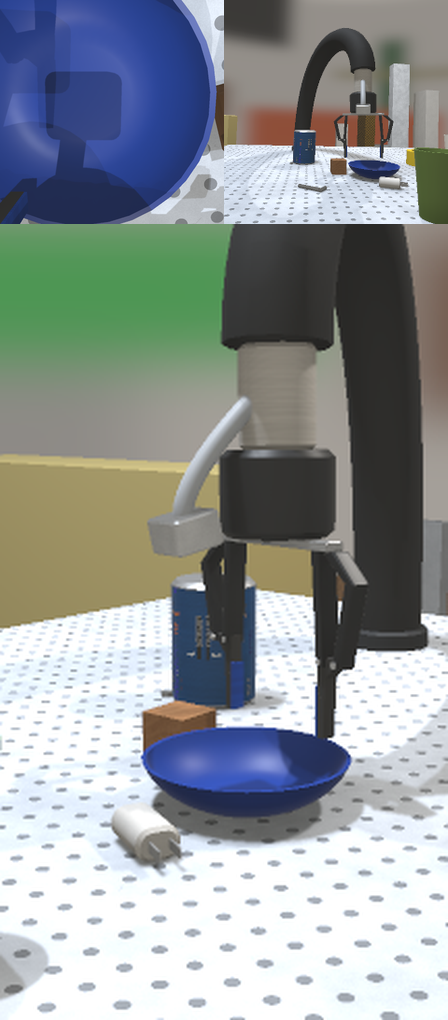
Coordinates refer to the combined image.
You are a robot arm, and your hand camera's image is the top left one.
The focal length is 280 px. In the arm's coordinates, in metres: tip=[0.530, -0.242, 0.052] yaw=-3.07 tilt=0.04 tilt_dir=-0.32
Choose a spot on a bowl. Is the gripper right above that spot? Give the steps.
Bowl: at (75, 103)
Going straight down, the gripper lands at: (129, 177)
Error right in the picture ≈ -0.032 m
Error up in the picture ≈ 0.041 m
Picture right, in the arm's axes = (cos(yaw), sin(yaw)) = (cos(-3.07), sin(-3.07)) = (-0.997, -0.072)
Picture up, in the arm's axes = (-sin(yaw), cos(yaw)) = (0.072, -0.997)
Move = error right · picture right + error up · picture up = -0.032 · (-0.997, -0.072) + 0.041 · (0.072, -0.997) = (0.035, -0.039) m
Target = tip + move = (0.530, -0.242) + (0.035, -0.039) = (0.565, -0.281) m
Distance to move = √(0.035² + (-0.039)²) = 0.052 m
Lined up (within 0.02 m)? 0.052 ≥ 0.02, so no
